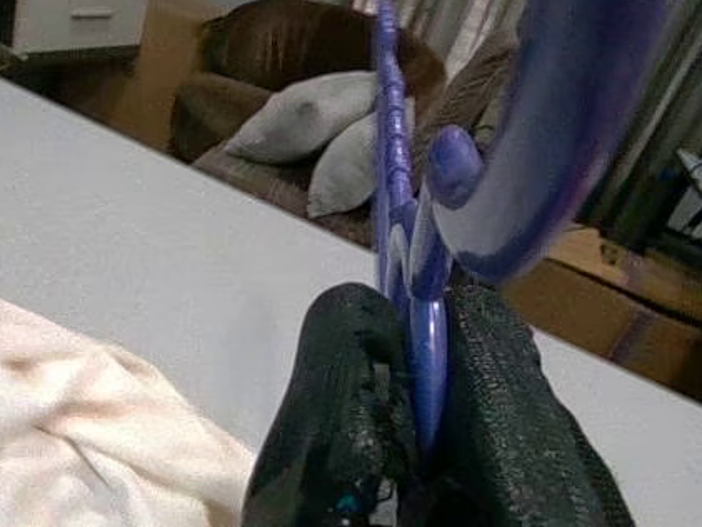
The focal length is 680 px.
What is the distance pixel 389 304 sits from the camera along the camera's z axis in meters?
0.080

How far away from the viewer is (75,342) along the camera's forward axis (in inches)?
12.67

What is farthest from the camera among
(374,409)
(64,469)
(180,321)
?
(180,321)

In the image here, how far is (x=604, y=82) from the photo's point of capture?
0.060 m

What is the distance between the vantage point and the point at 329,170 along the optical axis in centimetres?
133.0

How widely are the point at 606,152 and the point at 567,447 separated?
0.028 metres

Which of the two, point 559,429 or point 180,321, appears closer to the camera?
point 559,429

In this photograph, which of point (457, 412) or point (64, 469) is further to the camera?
point (64, 469)

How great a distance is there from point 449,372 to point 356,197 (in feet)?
4.119

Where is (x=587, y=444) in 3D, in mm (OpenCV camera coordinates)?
(23, 18, 65)

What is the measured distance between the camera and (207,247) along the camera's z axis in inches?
21.66

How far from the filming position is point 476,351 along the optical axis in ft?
0.236

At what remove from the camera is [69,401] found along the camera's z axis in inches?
12.05

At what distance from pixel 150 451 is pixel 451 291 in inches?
10.40

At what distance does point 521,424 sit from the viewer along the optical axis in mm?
64

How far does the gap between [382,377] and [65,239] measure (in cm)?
47.2

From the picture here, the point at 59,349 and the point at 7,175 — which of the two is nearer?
the point at 59,349

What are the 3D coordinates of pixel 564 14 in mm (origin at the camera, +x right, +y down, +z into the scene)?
(19, -23, 61)

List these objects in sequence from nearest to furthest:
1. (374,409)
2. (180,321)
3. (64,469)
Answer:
(374,409)
(64,469)
(180,321)

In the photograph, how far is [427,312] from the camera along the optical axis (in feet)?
0.251

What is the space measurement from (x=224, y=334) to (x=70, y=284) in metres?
0.105

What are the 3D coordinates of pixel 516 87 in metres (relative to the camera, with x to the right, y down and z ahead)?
(0.015, -0.017, 0.063)

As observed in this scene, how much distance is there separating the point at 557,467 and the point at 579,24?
4.0 cm
